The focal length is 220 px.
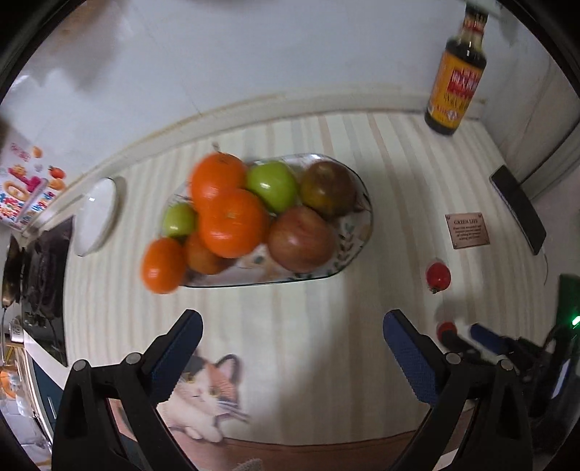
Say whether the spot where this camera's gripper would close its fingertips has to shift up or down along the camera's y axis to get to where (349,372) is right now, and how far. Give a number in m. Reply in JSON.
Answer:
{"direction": "down", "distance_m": 0.106}

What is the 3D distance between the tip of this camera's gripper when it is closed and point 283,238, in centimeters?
7.6

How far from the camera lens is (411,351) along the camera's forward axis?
0.075 metres

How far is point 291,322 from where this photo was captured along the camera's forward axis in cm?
24.0

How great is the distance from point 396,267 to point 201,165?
0.829ft

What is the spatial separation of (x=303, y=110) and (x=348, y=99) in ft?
0.254

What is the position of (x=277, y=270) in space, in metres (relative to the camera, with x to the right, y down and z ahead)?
(-0.015, 0.026, 0.243)

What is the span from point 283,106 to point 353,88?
0.384ft

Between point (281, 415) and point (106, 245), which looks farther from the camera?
point (106, 245)

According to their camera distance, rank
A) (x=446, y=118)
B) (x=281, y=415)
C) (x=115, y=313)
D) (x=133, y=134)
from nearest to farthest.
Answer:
(x=281, y=415) → (x=446, y=118) → (x=115, y=313) → (x=133, y=134)

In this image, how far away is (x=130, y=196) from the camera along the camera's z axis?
0.344 meters

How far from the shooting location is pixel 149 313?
0.270 m

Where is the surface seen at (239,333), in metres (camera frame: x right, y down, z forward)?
(-0.061, 0.103, 0.245)

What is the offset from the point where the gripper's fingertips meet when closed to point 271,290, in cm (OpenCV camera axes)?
(-2.2, 1.7, 12.3)

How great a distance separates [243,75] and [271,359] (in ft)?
1.253

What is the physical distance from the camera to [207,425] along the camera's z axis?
0.212m

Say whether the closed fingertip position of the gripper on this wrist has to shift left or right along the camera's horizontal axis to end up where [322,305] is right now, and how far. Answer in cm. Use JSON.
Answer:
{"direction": "right", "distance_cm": 3.5}

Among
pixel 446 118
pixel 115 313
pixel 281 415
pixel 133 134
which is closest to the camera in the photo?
pixel 281 415

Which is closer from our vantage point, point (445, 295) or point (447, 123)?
point (445, 295)

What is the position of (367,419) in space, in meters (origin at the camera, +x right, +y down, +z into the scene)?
(0.090, 0.204, 0.191)

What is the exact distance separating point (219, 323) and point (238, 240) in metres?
0.126

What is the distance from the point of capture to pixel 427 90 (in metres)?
0.259

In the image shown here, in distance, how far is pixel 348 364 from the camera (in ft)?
0.710

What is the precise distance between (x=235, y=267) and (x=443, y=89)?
389 mm

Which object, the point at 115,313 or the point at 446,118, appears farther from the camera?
the point at 115,313

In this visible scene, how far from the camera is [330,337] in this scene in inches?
9.00

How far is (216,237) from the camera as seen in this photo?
186 millimetres
